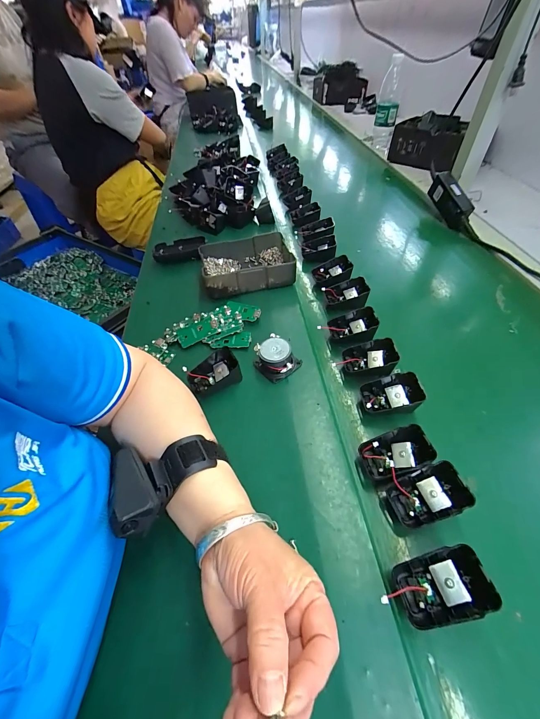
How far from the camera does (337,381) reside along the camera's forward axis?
0.40m

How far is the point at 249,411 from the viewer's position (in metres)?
0.38

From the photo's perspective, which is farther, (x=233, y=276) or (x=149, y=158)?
(x=149, y=158)

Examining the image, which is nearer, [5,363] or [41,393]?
[5,363]

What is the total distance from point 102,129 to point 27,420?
1.25 meters

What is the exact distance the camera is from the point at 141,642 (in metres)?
0.25

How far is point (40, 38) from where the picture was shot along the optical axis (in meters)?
0.92

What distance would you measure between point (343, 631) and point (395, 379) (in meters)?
0.25

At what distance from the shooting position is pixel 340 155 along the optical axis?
4.265 ft

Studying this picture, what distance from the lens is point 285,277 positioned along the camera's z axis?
51.4 centimetres

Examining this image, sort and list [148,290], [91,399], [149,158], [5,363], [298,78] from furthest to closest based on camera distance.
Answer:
1. [298,78]
2. [149,158]
3. [148,290]
4. [91,399]
5. [5,363]

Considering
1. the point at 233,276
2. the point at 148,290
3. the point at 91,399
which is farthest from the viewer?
the point at 148,290

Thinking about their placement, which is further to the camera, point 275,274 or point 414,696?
point 275,274

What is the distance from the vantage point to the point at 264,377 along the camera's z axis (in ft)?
1.34

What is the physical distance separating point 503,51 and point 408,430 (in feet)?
2.36

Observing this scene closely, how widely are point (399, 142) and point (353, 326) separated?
2.474 ft

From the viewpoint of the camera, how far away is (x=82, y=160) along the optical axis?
3.837 ft

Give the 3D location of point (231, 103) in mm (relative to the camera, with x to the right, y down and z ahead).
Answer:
(-176, -1180, 1352)

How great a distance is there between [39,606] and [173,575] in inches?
4.22

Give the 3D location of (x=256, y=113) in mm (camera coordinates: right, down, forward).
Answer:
(-62, -1152, 1373)

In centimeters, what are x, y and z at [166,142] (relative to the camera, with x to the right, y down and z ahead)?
(-41.7, -87.9, 119.4)

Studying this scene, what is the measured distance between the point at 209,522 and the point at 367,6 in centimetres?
203.2

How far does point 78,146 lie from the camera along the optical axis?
3.692 feet
